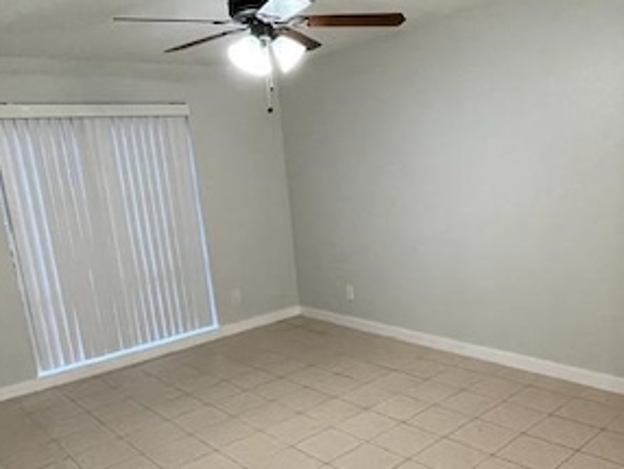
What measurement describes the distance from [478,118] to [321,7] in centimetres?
121

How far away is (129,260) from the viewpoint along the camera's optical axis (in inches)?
174

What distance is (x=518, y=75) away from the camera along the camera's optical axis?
3427mm

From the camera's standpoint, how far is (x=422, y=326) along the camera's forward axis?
14.1ft

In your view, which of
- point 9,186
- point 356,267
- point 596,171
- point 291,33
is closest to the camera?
point 291,33

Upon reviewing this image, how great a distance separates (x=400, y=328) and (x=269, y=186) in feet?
5.96

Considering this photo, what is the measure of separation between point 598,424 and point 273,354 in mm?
2454

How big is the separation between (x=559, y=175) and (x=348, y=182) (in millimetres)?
1827

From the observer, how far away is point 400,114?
416 centimetres

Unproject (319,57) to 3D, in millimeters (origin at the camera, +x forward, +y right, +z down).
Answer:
(4670, 83, -1400)

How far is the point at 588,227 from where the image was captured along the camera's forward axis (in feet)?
10.4

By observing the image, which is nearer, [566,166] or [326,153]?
[566,166]

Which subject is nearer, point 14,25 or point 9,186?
point 14,25

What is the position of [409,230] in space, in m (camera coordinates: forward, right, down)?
(4.25, 0.77, -0.01)

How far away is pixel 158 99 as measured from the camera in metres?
4.55

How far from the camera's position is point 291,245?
5397 millimetres

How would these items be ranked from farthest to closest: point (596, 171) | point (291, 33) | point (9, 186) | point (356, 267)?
point (356, 267)
point (9, 186)
point (596, 171)
point (291, 33)

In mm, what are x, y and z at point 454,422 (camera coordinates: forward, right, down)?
(2982, 820, 1077)

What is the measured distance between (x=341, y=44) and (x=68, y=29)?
1895mm

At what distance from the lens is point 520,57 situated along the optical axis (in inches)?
134

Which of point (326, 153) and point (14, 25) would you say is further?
point (326, 153)

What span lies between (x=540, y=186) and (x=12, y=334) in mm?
3718

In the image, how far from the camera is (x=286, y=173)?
5.30 m
